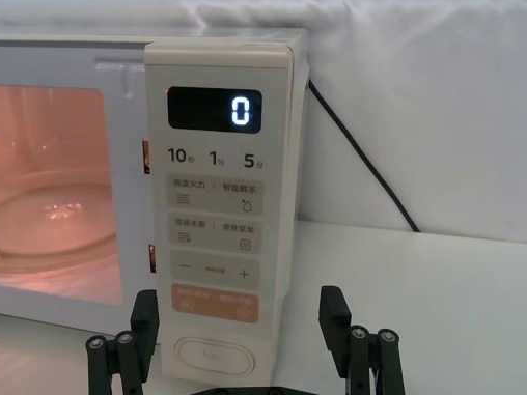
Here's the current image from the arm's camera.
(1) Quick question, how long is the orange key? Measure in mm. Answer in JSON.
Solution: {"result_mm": 58}
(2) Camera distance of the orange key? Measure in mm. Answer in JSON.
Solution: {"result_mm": 268}
